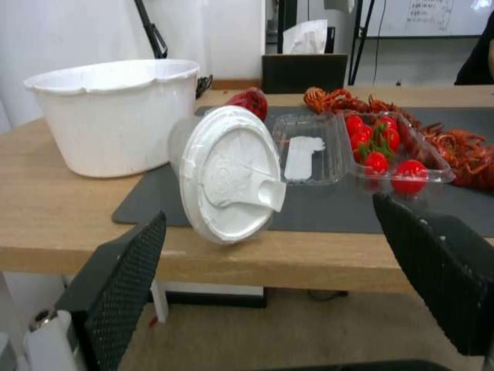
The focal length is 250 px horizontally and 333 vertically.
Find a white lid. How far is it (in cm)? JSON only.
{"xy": [232, 189], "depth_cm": 19.8}
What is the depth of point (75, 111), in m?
0.283
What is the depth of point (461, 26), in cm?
227.4
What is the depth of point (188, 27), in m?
0.757
